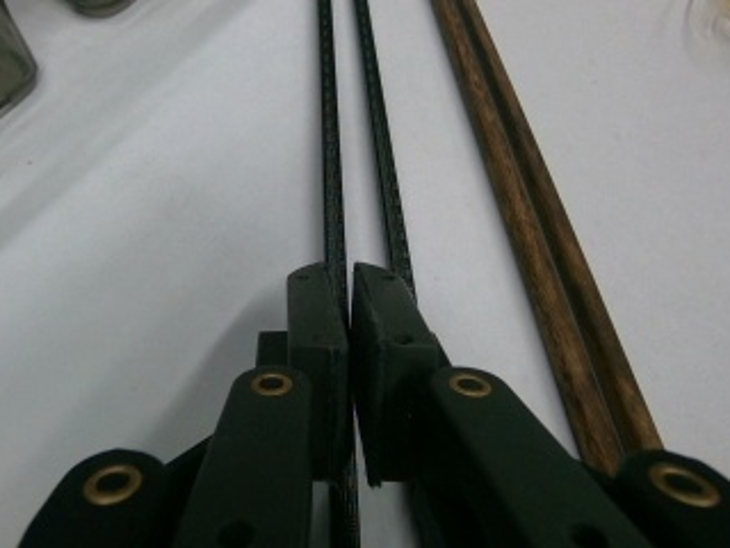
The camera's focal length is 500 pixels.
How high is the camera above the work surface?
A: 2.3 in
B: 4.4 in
B
